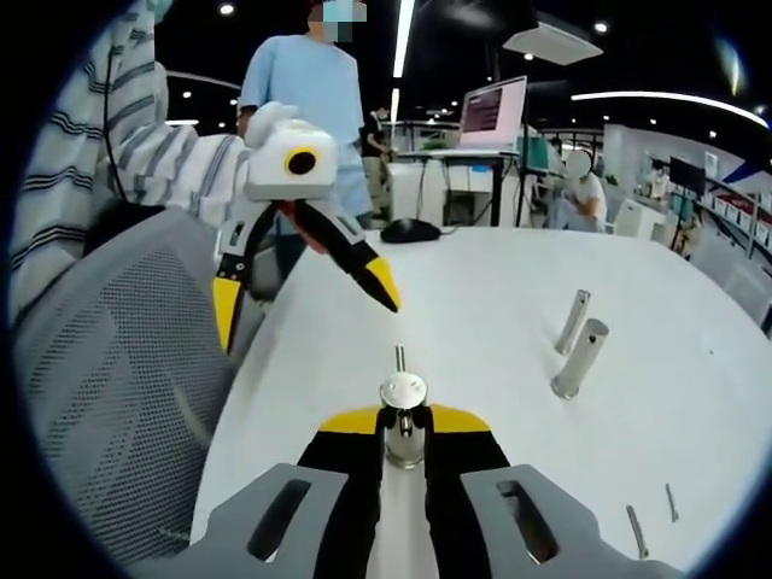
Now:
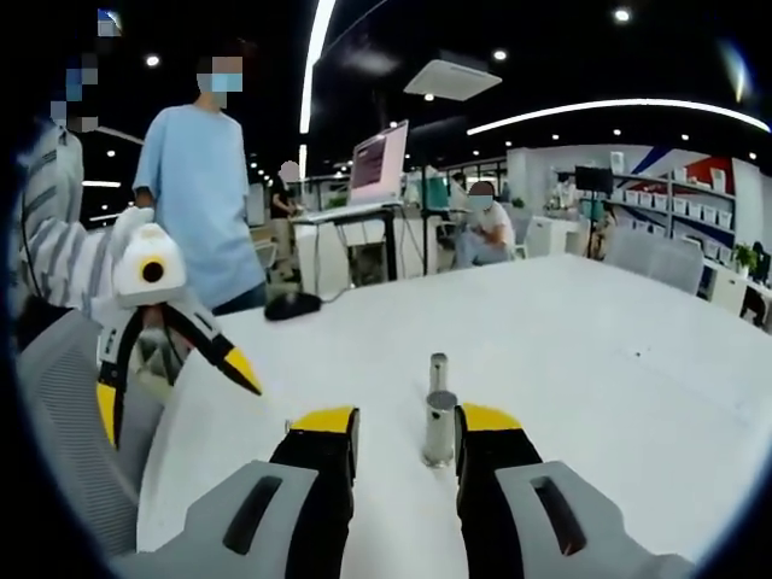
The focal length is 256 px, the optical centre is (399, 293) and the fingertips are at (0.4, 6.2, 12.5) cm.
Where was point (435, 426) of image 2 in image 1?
[585, 351]
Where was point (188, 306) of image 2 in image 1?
[330, 208]
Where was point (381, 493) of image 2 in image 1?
[511, 414]
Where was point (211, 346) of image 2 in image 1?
[351, 252]
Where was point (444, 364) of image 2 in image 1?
[587, 302]
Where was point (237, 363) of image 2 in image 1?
[378, 273]
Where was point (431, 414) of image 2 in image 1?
[583, 340]
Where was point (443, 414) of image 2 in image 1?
[598, 338]
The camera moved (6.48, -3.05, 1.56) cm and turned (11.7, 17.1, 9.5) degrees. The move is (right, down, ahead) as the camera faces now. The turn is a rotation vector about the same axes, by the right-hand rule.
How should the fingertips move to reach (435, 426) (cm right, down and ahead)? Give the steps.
In image 1: (585, 351)
Lens distortion: too large to triangulate
Depth by eye: about 13.9 cm
Right of the camera: about 2.2 cm
Down from the camera: about 8.0 cm
Offset = (right, down, depth) - fingertips = (2.2, 8.0, 13.9) - (0.4, 6.2, 12.5) = (1.8, 1.8, 1.4) cm
Would closing now pinch that exact spot? no
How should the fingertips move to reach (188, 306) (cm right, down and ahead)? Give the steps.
In image 1: (330, 208)
Lens distortion: too large to triangulate
Depth by eye: about 18.3 cm
Right of the camera: about -20.2 cm
Down from the camera: about 1.3 cm
Offset = (right, down, depth) - fingertips = (-20.2, 1.3, 18.3) - (0.4, 6.2, 12.5) = (-20.6, -4.9, 5.8) cm
Would closing now pinch that exact spot? no
